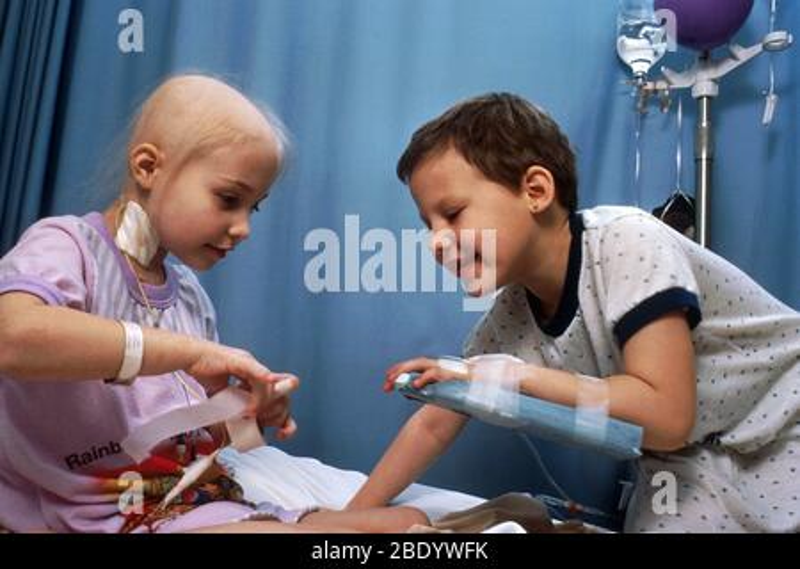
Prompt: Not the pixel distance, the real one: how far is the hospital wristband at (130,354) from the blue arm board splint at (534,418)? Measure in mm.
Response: About 369 millimetres.

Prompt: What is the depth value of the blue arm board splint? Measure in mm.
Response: About 1002 millimetres.

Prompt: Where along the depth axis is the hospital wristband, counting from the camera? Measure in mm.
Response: About 956 millimetres.

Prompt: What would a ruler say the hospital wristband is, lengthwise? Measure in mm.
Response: About 54 millimetres.

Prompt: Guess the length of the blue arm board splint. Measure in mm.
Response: About 235 millimetres.

